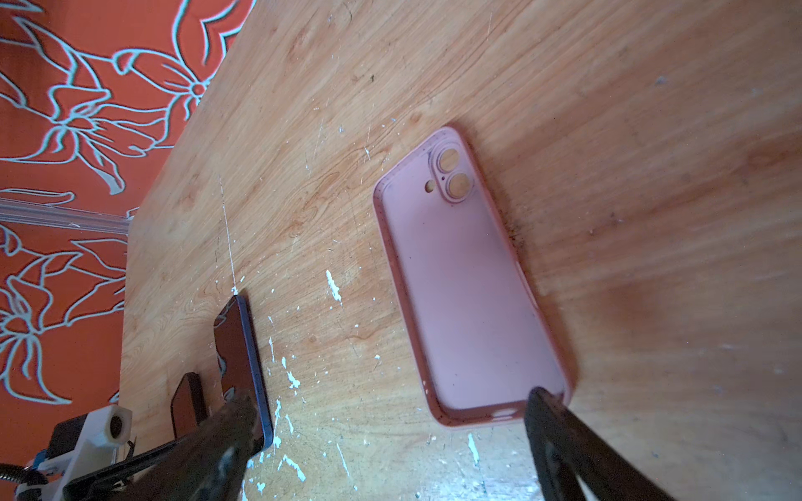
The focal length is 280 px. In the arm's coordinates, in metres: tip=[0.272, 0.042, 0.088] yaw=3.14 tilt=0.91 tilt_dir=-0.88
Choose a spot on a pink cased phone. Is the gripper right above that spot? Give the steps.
Pink cased phone: at (480, 338)
Going straight down, the gripper lands at: (474, 363)
Gap right in the picture ≈ 0.004 m
Gap up in the picture ≈ 0.013 m
Picture right, in the arm's axes = (cos(yaw), sin(yaw)) = (cos(3.14), sin(3.14)) = (-1.000, 0.002)
Picture up, in the arm's axes = (-sin(yaw), cos(yaw)) = (-0.002, -1.000)
Move = gap right × picture right + gap up × picture up = 0.004 × (-1.000, 0.002) + 0.013 × (-0.002, -1.000) = (-0.004, -0.013) m
Target = tip + move = (0.272, 0.042) + (-0.004, -0.013) = (0.268, 0.029) m
Distance to move = √((-0.004)² + (-0.013)²) = 0.014 m
Lined up (within 0.02 m)? 0.014 < 0.02, so yes
